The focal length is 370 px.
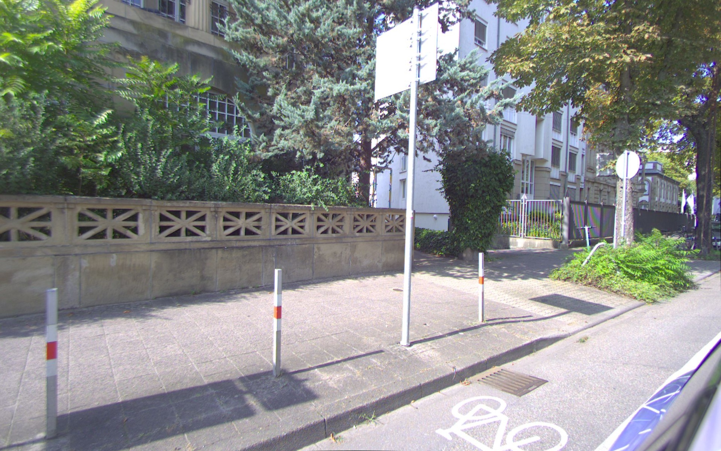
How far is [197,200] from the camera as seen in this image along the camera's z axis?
6640mm

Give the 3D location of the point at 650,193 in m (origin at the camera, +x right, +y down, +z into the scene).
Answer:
(43.61, -3.95, 55.06)

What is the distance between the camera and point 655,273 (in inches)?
311

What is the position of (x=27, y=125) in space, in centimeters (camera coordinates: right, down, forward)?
(-409, -115, 465)

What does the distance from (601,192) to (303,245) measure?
39034mm

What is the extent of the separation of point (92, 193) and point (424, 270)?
662 centimetres

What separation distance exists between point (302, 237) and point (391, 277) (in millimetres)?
2112

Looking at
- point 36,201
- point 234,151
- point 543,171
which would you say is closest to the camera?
point 36,201

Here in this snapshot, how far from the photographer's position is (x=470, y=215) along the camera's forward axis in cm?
1039

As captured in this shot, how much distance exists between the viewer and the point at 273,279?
6.53 meters

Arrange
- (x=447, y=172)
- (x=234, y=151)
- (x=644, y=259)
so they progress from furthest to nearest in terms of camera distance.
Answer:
(x=447, y=172) → (x=644, y=259) → (x=234, y=151)

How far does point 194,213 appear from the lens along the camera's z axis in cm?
575

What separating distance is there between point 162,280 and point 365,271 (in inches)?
156

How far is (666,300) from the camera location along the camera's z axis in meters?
7.18

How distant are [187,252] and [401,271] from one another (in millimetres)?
4652

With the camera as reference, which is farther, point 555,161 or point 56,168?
point 555,161

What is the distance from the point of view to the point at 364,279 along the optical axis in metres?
7.28

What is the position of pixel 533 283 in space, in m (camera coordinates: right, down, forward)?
(3.74, 1.27, 7.87)

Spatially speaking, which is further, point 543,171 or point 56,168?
point 543,171

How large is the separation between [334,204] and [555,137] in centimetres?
2714

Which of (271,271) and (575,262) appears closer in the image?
(271,271)

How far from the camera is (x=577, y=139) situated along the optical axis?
32956mm

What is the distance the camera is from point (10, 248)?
4.30 m
